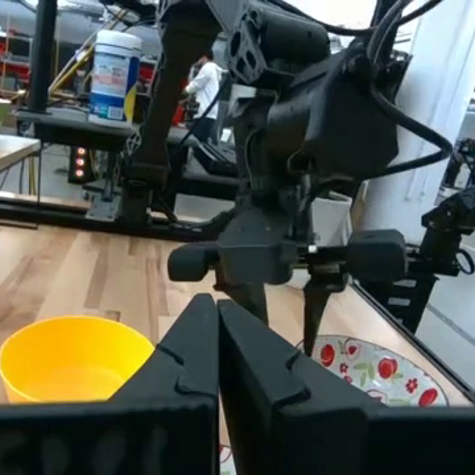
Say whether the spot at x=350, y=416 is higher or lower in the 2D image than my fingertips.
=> lower
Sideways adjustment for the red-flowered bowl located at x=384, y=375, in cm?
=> 17.2 to the right
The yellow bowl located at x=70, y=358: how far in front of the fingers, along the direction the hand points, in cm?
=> 24.6
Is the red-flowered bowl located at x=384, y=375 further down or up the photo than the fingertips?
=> down
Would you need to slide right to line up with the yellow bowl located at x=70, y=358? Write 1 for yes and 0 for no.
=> 0
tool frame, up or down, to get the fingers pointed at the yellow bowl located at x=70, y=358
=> down
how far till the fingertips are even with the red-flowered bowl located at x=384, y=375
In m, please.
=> 0.223
